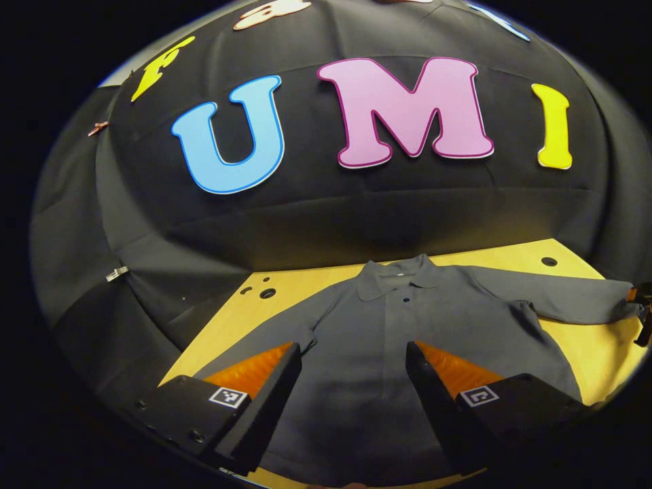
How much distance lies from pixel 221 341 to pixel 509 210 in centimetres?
83.3

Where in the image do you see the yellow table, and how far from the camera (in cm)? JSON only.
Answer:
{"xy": [238, 319], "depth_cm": 51.9}

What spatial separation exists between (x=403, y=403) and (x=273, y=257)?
1.877 ft

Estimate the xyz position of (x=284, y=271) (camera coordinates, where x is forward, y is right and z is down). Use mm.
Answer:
(727, -141, 102)

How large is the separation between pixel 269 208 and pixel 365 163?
0.909ft

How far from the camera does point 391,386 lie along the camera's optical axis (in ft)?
0.827

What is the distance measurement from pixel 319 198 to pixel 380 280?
0.275 meters

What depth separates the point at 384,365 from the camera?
29.3 cm

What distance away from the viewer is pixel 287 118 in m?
0.403

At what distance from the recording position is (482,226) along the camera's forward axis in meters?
0.466

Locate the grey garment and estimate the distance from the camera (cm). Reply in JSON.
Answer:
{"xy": [394, 353], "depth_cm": 30.6}

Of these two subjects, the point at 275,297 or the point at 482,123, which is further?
the point at 275,297

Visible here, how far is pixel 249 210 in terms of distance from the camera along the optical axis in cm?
56.4

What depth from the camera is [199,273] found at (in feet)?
2.341

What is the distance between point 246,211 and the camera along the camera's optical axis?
0.569 metres

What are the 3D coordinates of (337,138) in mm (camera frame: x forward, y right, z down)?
(415, 18, -256)

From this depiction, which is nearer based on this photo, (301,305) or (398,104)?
(398,104)

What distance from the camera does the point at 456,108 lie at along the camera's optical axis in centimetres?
30.5

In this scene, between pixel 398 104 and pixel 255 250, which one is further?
pixel 255 250
